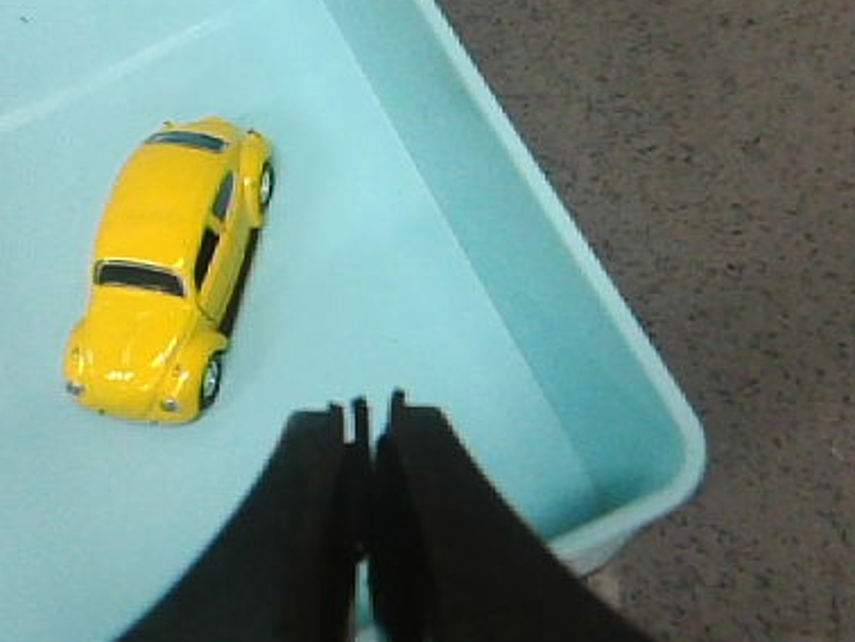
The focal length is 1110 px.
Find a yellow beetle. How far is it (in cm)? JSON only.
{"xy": [184, 218], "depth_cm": 33.3}
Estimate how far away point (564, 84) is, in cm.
38.4
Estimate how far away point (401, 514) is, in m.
0.104
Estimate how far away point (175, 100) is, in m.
0.402
